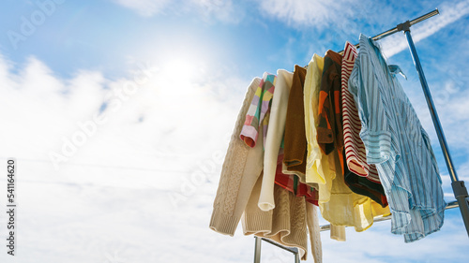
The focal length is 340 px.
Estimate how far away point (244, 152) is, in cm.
139.9
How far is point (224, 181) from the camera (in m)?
1.325
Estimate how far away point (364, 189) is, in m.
1.144
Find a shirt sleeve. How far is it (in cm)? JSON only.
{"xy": [370, 109], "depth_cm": 106.7}
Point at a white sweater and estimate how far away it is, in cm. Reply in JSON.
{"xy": [275, 137], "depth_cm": 132.7}
